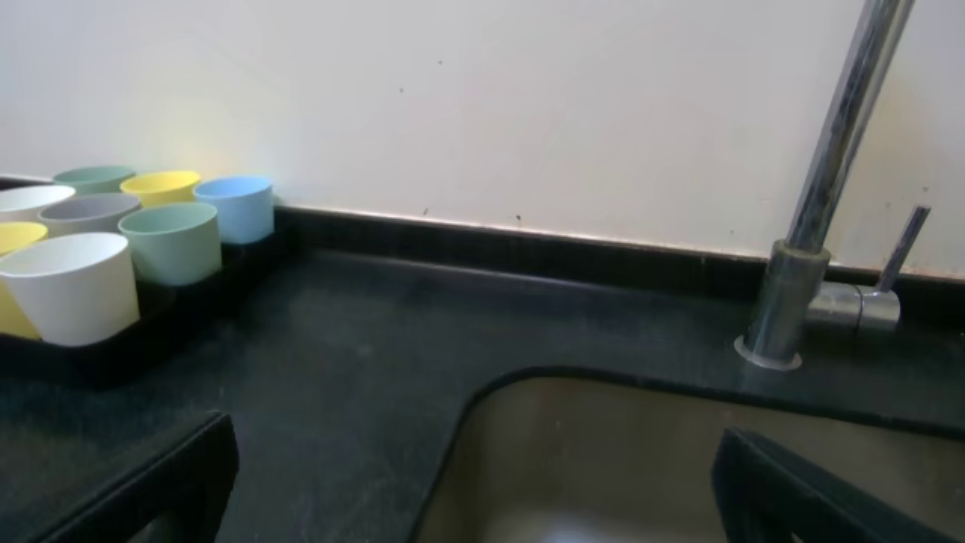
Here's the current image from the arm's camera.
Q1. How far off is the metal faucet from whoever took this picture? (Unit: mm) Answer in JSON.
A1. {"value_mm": 354}

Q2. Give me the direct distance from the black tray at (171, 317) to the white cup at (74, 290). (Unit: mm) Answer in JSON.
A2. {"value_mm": 65}

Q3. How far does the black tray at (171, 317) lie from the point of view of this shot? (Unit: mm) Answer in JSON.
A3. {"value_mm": 389}

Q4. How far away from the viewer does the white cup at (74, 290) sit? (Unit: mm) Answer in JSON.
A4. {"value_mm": 340}

